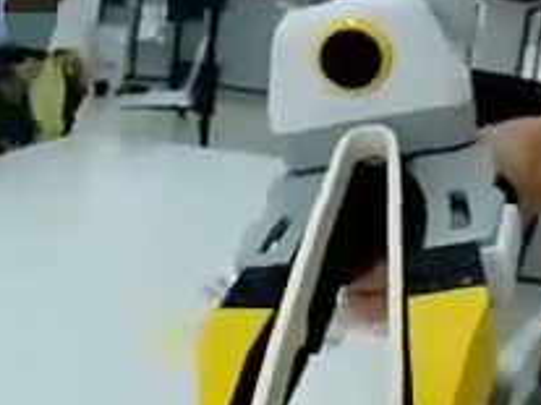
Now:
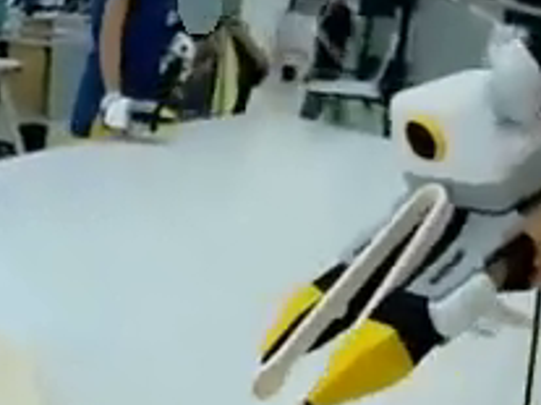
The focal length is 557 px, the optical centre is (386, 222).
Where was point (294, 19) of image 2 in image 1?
[103, 32]
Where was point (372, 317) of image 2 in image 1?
moved
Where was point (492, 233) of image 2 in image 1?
moved
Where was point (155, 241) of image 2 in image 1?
out of view
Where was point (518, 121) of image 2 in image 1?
moved
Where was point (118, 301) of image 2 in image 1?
out of view
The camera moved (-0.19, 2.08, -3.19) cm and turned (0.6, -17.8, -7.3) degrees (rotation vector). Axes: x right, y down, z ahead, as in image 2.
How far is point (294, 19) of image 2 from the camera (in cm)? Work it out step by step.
In image 1: (103, 32)
Lens distortion: too large to triangulate
Depth ~ 578.5 cm
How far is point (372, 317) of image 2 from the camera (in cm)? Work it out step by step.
In image 1: it moved, so can't triangulate
Depth ~ 25.0 cm
